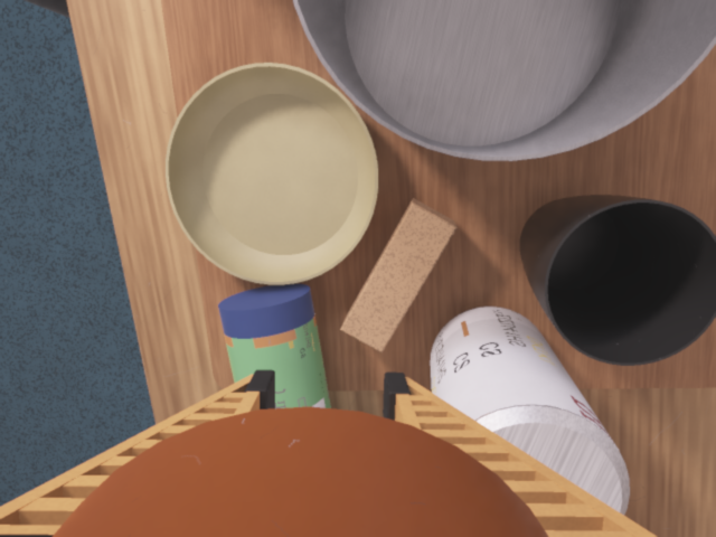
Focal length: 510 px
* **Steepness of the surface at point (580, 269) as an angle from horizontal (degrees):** 0°
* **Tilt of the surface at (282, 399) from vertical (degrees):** 73°
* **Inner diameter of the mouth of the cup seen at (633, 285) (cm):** 6cm
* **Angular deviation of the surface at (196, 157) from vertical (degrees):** 52°
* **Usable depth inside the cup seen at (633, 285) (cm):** 8cm
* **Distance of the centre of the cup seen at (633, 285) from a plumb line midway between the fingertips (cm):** 11cm
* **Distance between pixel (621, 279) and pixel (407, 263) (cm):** 11cm
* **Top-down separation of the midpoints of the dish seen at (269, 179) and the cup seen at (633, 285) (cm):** 16cm
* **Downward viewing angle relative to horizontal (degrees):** 75°
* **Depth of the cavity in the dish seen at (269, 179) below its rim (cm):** 2cm
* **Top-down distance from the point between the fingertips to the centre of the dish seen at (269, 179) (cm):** 8cm
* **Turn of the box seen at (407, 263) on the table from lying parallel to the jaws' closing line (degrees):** 63°
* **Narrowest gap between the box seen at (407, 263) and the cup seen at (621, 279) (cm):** 3cm
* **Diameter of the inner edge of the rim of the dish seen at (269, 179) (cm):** 11cm
